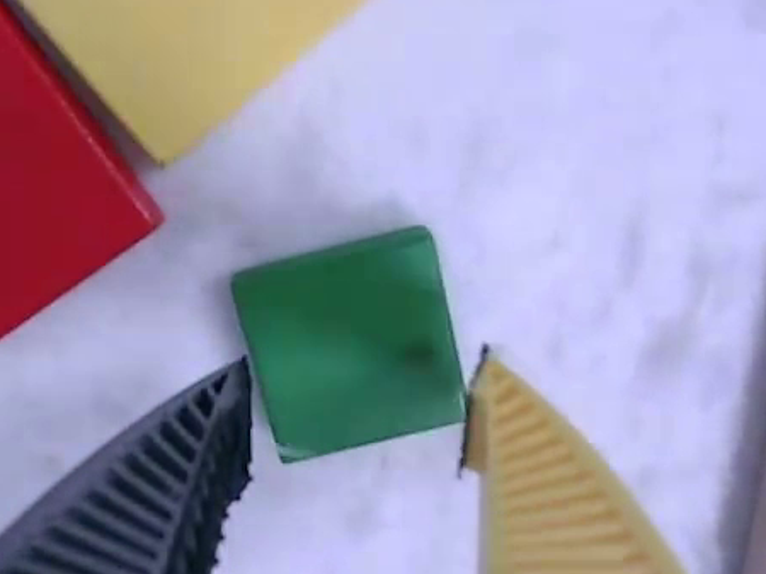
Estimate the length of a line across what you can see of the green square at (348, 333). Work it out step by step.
Physical span ≈ 3.6 cm
Edges: (328, 247), (374, 441)
Span in the image = √((374 − 328)² + (441 − 247)²) = 199 px
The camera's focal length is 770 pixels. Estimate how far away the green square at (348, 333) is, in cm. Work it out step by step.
Depth = focal length × physical span / span in the image = 770 × 3.6 / 199 = 13.9 cm
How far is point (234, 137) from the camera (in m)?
0.133
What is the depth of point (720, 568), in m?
0.156
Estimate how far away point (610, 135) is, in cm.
13.5
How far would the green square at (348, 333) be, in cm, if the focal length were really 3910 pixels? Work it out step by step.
Depth = focal length × physical span / span in the image = 3910 × 3.6 / 199 = 70.7 cm
